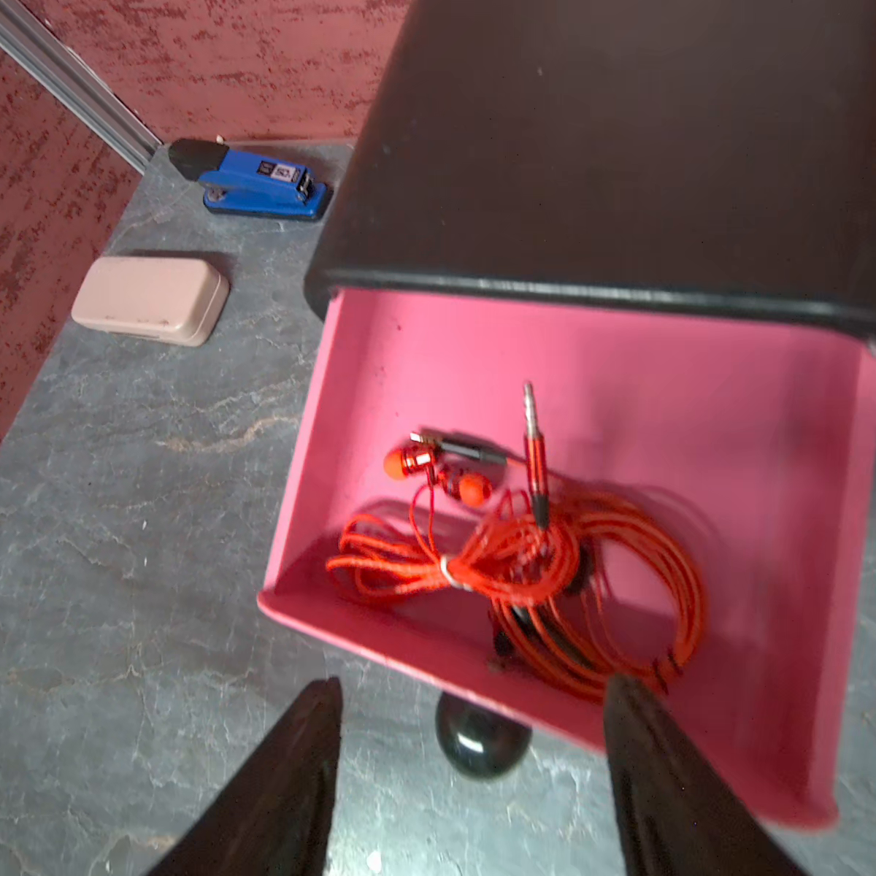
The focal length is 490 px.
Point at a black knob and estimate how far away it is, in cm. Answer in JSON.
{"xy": [482, 740], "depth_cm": 14.3}
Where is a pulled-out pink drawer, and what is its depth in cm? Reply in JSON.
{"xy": [720, 415], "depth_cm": 16.0}
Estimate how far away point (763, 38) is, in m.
0.14
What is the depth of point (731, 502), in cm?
15.5
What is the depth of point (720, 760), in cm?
12.9
